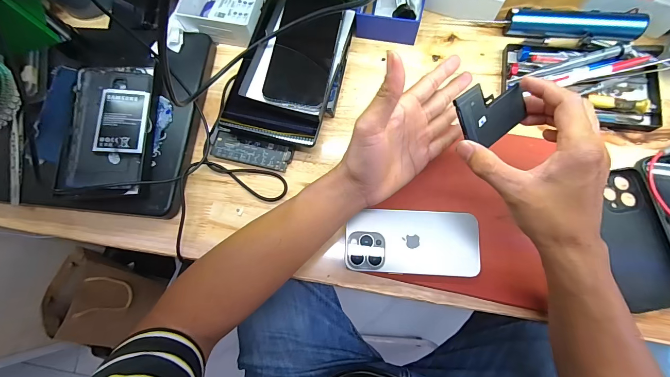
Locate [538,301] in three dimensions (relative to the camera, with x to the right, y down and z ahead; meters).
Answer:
(0.209, 0.117, 0.309)

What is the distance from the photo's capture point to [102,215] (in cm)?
37.8

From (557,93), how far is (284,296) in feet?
1.365

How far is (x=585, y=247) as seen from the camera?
23.4 cm

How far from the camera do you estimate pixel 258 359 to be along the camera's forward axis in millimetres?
452

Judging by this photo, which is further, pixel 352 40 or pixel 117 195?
pixel 352 40

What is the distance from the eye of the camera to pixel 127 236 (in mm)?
374

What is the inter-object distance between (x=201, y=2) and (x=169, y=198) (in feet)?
0.958

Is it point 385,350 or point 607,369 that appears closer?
point 607,369

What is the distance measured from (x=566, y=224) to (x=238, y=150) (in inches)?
13.49

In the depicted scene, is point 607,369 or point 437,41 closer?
point 607,369

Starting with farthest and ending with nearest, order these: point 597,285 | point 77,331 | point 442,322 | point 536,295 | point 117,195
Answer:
point 442,322, point 77,331, point 117,195, point 536,295, point 597,285

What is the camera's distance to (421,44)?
1.337 feet

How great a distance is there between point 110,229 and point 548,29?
61.5cm

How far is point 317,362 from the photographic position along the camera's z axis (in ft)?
1.498

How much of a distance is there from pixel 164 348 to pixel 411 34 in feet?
1.463

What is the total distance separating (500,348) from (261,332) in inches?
14.25

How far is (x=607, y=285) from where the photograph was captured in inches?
9.48

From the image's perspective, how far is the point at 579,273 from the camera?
23.5 centimetres

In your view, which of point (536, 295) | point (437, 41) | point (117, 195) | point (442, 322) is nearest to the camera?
point (536, 295)

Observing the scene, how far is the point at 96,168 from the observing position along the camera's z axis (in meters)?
0.344

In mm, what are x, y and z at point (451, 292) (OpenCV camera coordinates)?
(129, 114, 331)

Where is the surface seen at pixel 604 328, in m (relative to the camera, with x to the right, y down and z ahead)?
(0.214, 0.112, 0.238)
